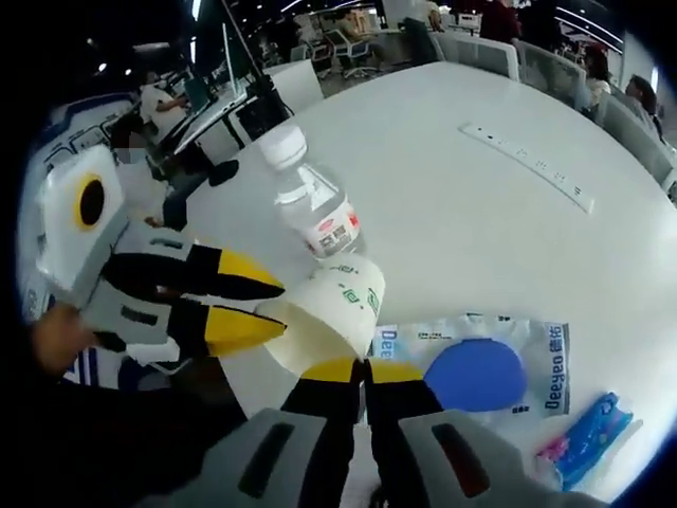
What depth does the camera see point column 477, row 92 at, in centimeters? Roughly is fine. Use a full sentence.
The depth of point column 477, row 92 is 48 cm.
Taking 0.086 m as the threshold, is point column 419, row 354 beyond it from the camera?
yes
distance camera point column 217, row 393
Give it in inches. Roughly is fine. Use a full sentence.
Seen from the camera, point column 217, row 393 lies at a depth of 9 in.
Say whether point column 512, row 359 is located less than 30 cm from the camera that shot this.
yes
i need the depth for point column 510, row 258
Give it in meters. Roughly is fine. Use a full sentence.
The estimated depth of point column 510, row 258 from the camera is 0.24 m.
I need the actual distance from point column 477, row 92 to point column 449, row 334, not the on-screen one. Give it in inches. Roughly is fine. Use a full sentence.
The vector from point column 477, row 92 to point column 449, row 334 has a length of 28 in.
